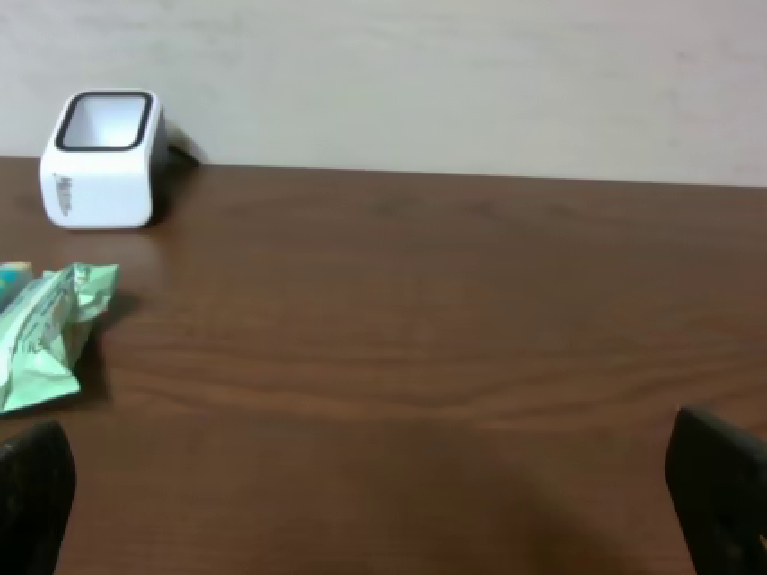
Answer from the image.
[request] What distance along the pointing axis separates the jaws from the green packet near column 15, row 371, in metres? No need to be exact. Format: JSON
[reply] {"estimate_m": 0.17}
[request] Should the hand be moved left or right to match up with the green packet near column 15, row 371? Format: JSON
[reply] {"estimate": "left"}
